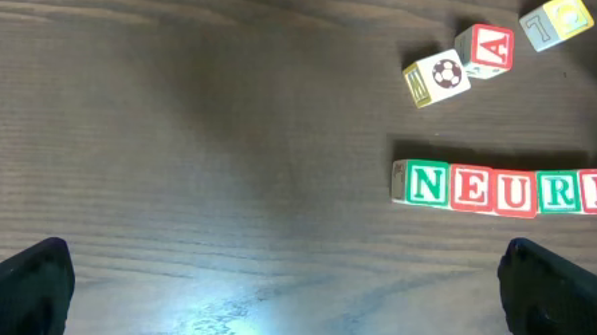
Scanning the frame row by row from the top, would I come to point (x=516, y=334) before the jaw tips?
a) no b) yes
a) no
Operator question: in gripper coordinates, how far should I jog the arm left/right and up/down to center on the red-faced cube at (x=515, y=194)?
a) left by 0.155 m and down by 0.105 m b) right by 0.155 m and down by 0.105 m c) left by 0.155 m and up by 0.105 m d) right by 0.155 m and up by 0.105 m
b) right by 0.155 m and down by 0.105 m
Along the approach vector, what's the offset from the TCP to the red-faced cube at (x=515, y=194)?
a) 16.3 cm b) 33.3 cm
a) 16.3 cm
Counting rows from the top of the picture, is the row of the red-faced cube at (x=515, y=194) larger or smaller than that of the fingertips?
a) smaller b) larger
a) smaller
